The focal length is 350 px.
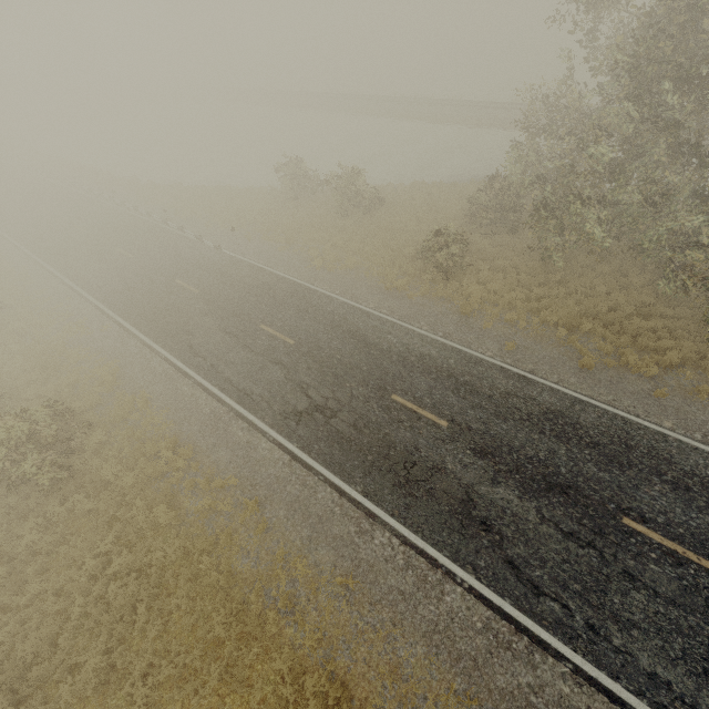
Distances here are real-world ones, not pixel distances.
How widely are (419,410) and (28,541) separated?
42.9ft

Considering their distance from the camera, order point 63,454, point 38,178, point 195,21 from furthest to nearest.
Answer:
point 195,21 > point 38,178 > point 63,454

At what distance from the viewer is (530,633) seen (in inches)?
324

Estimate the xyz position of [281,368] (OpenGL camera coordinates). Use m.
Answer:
(-3.00, -0.57, -14.65)

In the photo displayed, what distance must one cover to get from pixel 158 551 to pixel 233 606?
111 inches

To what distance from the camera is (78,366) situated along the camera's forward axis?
1658 centimetres

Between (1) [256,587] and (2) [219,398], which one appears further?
(2) [219,398]

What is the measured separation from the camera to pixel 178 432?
43.8ft

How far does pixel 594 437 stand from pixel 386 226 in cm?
1606

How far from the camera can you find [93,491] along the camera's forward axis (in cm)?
1220

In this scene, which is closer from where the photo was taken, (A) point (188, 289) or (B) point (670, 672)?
(B) point (670, 672)

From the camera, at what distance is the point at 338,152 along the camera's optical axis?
3447 centimetres

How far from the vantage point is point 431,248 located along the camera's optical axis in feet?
55.5

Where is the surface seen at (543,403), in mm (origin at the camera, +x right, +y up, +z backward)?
(6506, -1698, -12211)

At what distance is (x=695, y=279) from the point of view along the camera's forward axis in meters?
12.0

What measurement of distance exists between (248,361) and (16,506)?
876 cm

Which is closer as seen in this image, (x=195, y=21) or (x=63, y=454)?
(x=63, y=454)

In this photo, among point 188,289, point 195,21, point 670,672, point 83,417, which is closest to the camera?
point 670,672

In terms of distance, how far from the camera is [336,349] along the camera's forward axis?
15.0 m
